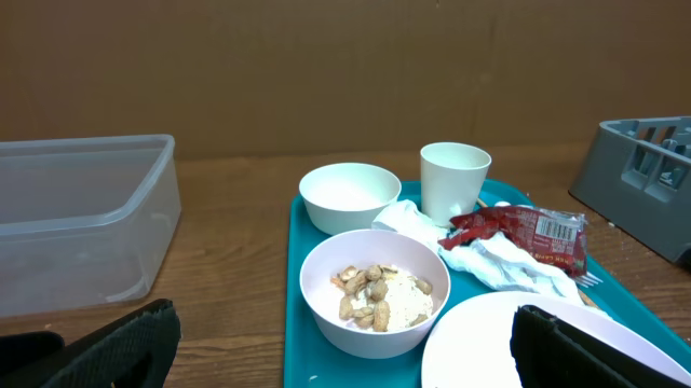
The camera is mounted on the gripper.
With the gripper opened to 3 cm, will the cup fit between the fingers? -> no
Distance from camera: which is greater, the napkin at pixel 502,265 or the white round plate? -> the napkin
